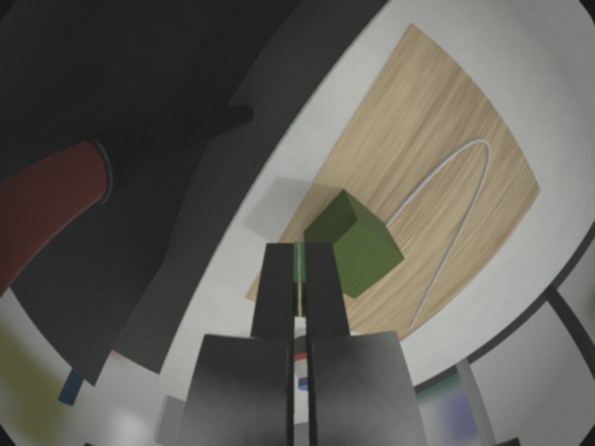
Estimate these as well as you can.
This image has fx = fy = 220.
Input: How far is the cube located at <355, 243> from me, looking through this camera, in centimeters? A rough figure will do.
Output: 17 centimeters
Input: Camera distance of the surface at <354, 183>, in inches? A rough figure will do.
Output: 8 inches
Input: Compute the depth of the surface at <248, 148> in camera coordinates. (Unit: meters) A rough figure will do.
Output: 0.98 meters
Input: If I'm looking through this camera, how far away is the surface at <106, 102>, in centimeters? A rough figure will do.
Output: 22 centimeters
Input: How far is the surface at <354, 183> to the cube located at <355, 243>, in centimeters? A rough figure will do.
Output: 7 centimeters
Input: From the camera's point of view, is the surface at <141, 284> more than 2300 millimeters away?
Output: no
